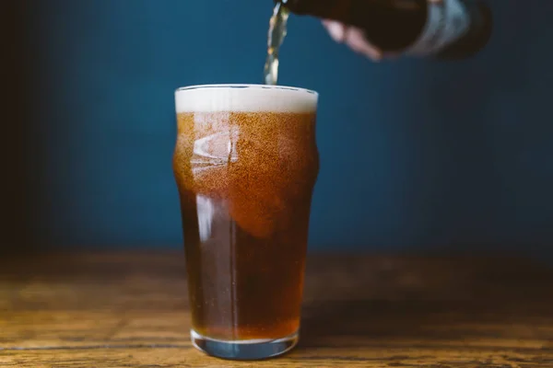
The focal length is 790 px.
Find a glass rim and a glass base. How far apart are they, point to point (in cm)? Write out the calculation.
Glass rim: at (245, 86), depth ≈ 43.9 cm
Glass base: at (243, 347), depth ≈ 44.2 cm
Gap across the image ≈ 14.7 cm
Depth gap = 44.2 - 43.9 = 0.3 cm
Total distance = sqrt(gap across the image^2 + depth gap^2) = sqrt(14.7^2 + 0.3^2) = 14.7 cm
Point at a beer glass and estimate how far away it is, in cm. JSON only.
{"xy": [245, 213], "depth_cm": 44.0}
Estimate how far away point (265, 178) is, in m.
0.44
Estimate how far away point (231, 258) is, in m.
0.44
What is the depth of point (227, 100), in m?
0.44
